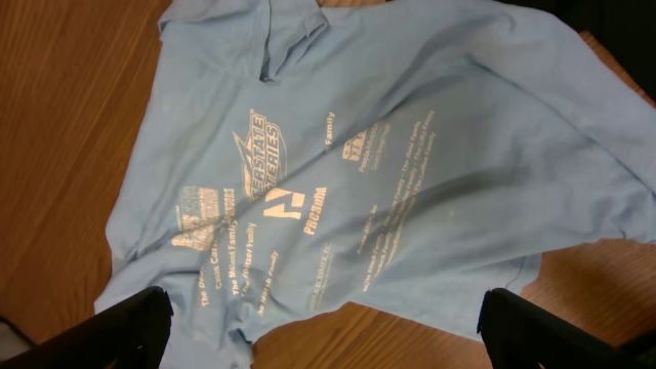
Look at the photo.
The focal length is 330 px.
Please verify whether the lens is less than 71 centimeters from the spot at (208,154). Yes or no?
Yes.
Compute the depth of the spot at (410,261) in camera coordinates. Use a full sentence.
In camera coordinates, the spot at (410,261) has a depth of 35.9 centimeters.
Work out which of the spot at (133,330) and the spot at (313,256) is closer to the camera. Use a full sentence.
Between the spot at (133,330) and the spot at (313,256), the one closer to the camera is the spot at (133,330).
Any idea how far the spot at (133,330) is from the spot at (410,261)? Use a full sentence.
The Euclidean distance from the spot at (133,330) to the spot at (410,261) measures 31.7 centimeters.
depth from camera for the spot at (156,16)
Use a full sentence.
The estimated depth of the spot at (156,16) from the camera is 33.9 centimeters.
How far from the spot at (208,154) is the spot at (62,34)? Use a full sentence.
The segment joining the spot at (62,34) and the spot at (208,154) has a length of 20.8 centimeters.
